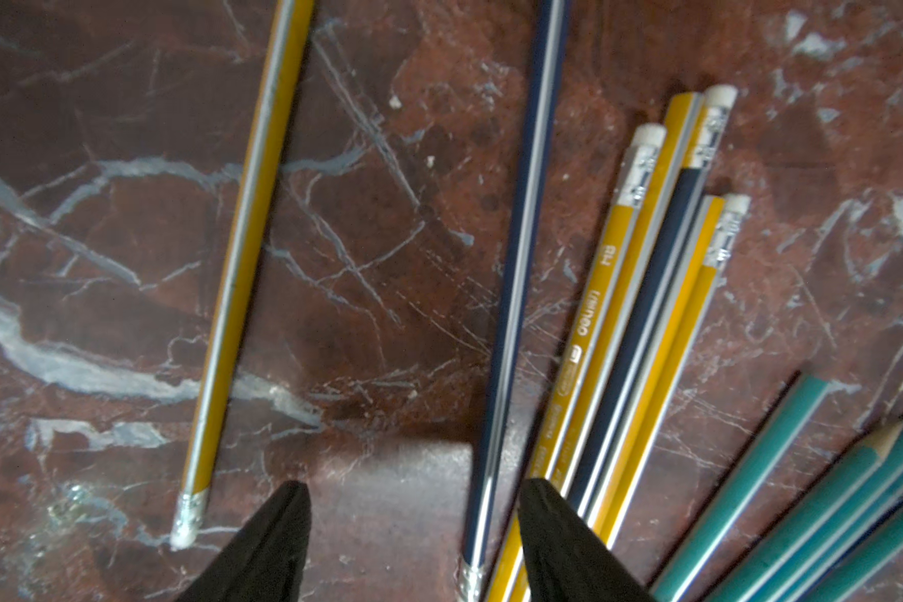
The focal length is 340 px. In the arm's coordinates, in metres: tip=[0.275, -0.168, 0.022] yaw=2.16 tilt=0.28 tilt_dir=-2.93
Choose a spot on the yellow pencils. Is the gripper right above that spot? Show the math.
Yellow pencils: at (591, 312)
Going straight down, the gripper lands at: (410, 465)
Offset right in the picture ≈ 0.051 m
Offset up in the picture ≈ 0.047 m
Picture right, in the arm's axes = (cos(yaw), sin(yaw)) = (cos(2.16), sin(2.16)) = (-0.556, 0.831)
Picture up, in the arm's axes = (-sin(yaw), cos(yaw)) = (-0.831, -0.556)
Move = offset right × picture right + offset up × picture up = 0.051 × (-0.556, 0.831) + 0.047 × (-0.831, -0.556) = (-0.067, 0.016) m
Target = tip + move = (0.275, -0.168) + (-0.067, 0.016) = (0.208, -0.152) m
Distance to move = √((-0.067)² + 0.016²) = 0.069 m
Lined up (within 0.02 m)? 0.069 ≥ 0.02, so no
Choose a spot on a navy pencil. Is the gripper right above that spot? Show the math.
Navy pencil: at (513, 296)
Going straight down, the gripper lands at: (410, 465)
Offset right in the picture ≈ 0.028 m
Offset up in the picture ≈ 0.051 m
Picture right, in the arm's axes = (cos(yaw), sin(yaw)) = (cos(2.16), sin(2.16)) = (-0.556, 0.831)
Picture up, in the arm's axes = (-sin(yaw), cos(yaw)) = (-0.831, -0.556)
Move = offset right × picture right + offset up × picture up = 0.028 × (-0.556, 0.831) + 0.051 × (-0.831, -0.556) = (-0.058, -0.005) m
Target = tip + move = (0.275, -0.168) + (-0.058, -0.005) = (0.217, -0.173) m
Distance to move = √((-0.058)² + (-0.005)²) = 0.058 m
Lined up (within 0.02 m)? 0.058 ≥ 0.02, so no
